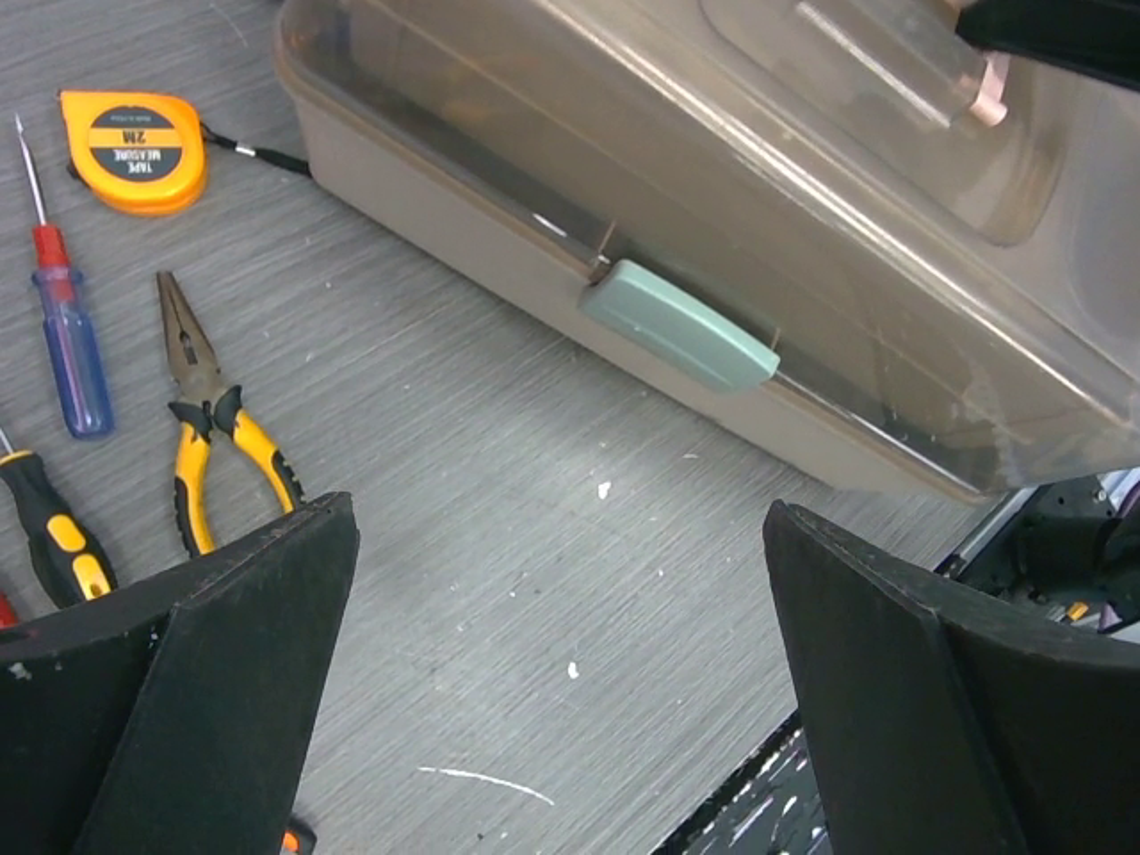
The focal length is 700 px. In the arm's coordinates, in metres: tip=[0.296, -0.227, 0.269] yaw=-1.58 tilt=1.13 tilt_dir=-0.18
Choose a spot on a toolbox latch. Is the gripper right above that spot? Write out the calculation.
Toolbox latch: pixel (681, 326)
Spot straight below the gripper: (405, 551)
Error right in the image ≈ 0.098 m
Error up in the image ≈ 0.097 m
Image right, in the arm's axes = (cos(yaw), sin(yaw)) = (cos(-1.58), sin(-1.58)) = (-0.009, -1.000)
Image up, in the arm's axes = (-sin(yaw), cos(yaw)) = (1.000, -0.009)
Move = error right × image right + error up × image up = 0.098 × (-0.009, -1.000) + 0.097 × (1.000, -0.009) = (0.096, -0.099) m
Goal = tip + move = (0.296, -0.227) + (0.096, -0.099) = (0.392, -0.326) m
Distance to move = √(0.096² + (-0.099)²) = 0.138 m
Lined up (within 0.02 m)? 0.138 ≥ 0.02, so no
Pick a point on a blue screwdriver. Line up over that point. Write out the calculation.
Blue screwdriver: pixel (72, 350)
Spot straight below the gripper: (405, 551)
Error right in the image ≈ -0.163 m
Error up in the image ≈ 0.088 m
Image right, in the arm's axes = (cos(yaw), sin(yaw)) = (cos(-1.58), sin(-1.58)) = (-0.009, -1.000)
Image up, in the arm's axes = (-sin(yaw), cos(yaw)) = (1.000, -0.009)
Move = error right × image right + error up × image up = -0.163 × (-0.009, -1.000) + 0.088 × (1.000, -0.009) = (0.089, 0.162) m
Goal = tip + move = (0.296, -0.227) + (0.089, 0.162) = (0.385, -0.065) m
Distance to move = √(0.089² + 0.162²) = 0.185 m
Lined up already (within 0.02 m)? 0.185 ≥ 0.02, so no
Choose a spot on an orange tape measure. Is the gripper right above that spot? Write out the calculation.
Orange tape measure: pixel (134, 154)
Spot straight below the gripper: (405, 551)
Error right in the image ≈ -0.148 m
Error up in the image ≈ 0.189 m
Image right, in the arm's axes = (cos(yaw), sin(yaw)) = (cos(-1.58), sin(-1.58)) = (-0.009, -1.000)
Image up, in the arm's axes = (-sin(yaw), cos(yaw)) = (1.000, -0.009)
Move = error right × image right + error up × image up = -0.148 × (-0.009, -1.000) + 0.189 × (1.000, -0.009) = (0.190, 0.146) m
Goal = tip + move = (0.296, -0.227) + (0.190, 0.146) = (0.486, -0.081) m
Distance to move = √(0.190² + 0.146²) = 0.240 m
Lined up (within 0.02 m)? 0.240 ≥ 0.02, so no
